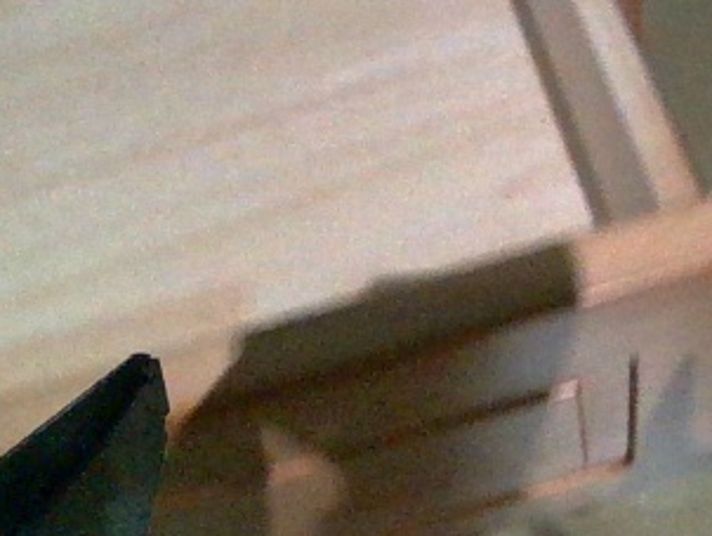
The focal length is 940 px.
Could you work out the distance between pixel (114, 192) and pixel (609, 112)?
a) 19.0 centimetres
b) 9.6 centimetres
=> a
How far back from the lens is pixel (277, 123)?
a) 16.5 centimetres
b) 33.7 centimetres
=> b
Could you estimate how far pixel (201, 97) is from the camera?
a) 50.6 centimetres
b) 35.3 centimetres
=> b
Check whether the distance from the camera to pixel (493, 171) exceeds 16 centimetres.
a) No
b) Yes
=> b
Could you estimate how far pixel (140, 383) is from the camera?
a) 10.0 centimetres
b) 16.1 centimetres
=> a
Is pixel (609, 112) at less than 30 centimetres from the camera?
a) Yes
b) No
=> a
